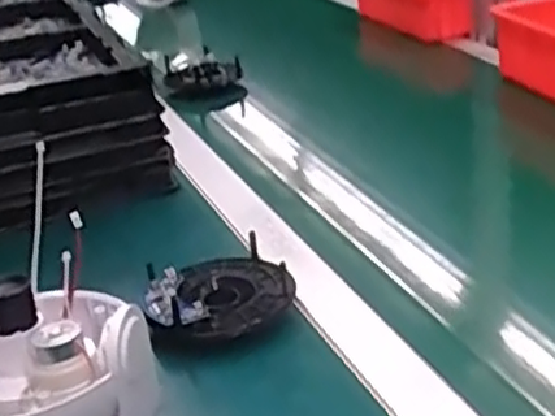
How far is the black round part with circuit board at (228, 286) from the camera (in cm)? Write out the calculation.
Edge pixels: (144, 315), (288, 271)
Real size ≈ 10.6 cm
Apparent size = √((288 − 144)² + (315 − 271)²) = 151 px
Focal length ≈ 860 px
Depth = focal length × real size ÷ apparent size = 860 × 10.6 ÷ 151 = 60.4 cm
